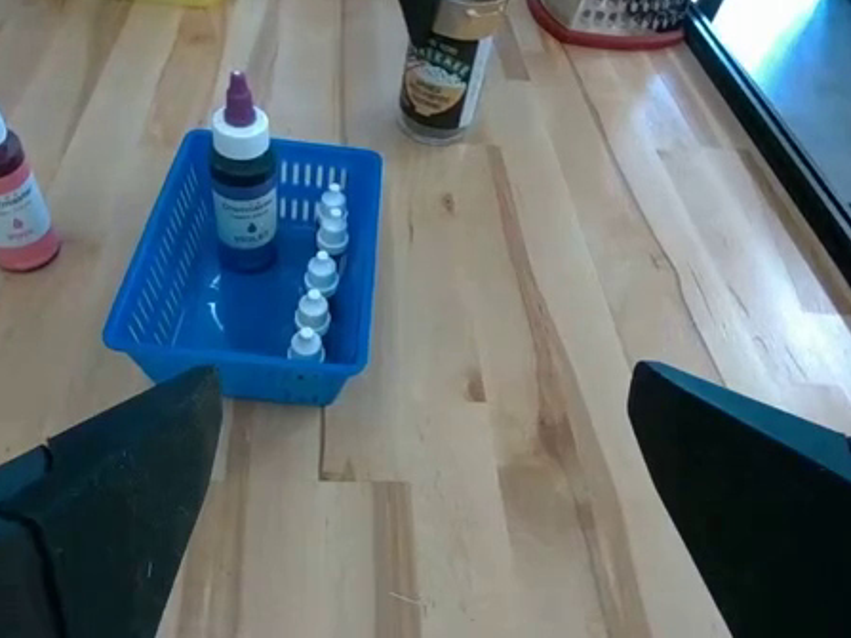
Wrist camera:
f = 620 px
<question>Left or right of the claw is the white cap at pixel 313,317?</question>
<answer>That's left.</answer>
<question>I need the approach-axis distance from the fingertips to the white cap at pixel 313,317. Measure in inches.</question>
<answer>Roughly 7.1 in.</answer>
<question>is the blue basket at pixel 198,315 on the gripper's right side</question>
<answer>nope</answer>
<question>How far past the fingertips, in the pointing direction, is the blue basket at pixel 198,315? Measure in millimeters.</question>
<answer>That'd be 220 mm.</answer>
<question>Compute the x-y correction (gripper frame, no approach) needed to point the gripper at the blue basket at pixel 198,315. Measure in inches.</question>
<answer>Move 4.4 in left and 3.0 in down.</answer>
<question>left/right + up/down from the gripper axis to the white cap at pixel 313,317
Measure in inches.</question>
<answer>Move the gripper 1.7 in left and 2.3 in down.</answer>
